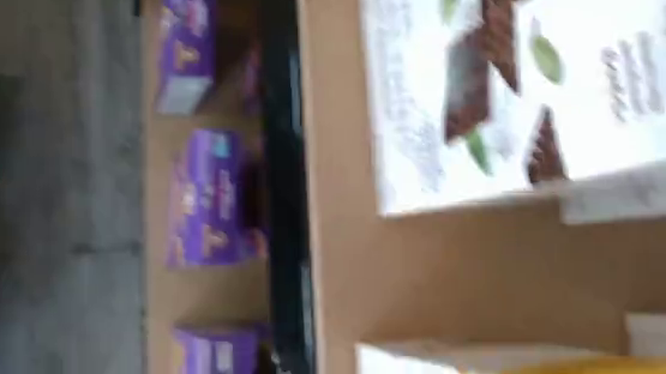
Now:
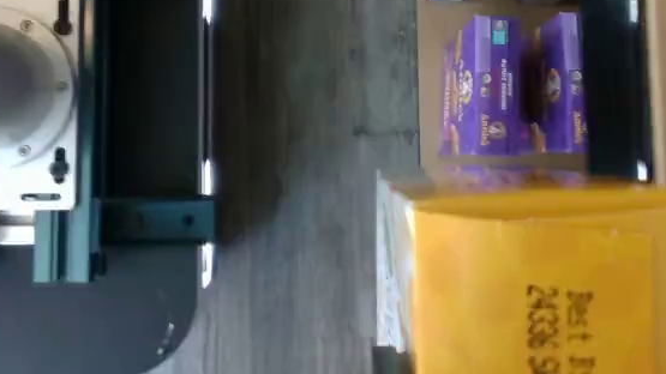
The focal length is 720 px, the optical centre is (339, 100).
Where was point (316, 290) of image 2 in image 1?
out of view
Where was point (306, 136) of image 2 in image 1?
[20, 256]
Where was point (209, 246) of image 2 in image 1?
out of view
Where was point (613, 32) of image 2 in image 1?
[288, 155]
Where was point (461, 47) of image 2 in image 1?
[186, 159]
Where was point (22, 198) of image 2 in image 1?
out of view
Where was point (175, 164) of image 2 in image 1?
out of view
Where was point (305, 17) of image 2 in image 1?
[23, 129]
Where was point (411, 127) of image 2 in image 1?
[136, 240]
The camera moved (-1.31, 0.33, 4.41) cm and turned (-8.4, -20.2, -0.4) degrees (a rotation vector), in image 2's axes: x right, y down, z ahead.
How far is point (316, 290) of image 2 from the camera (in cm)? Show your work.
Same point in image 1: out of view, so can't triangulate
Estimated depth: about 97.6 cm
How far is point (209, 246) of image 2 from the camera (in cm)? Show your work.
Same point in image 1: out of view, so can't triangulate
Estimated depth: about 68.0 cm
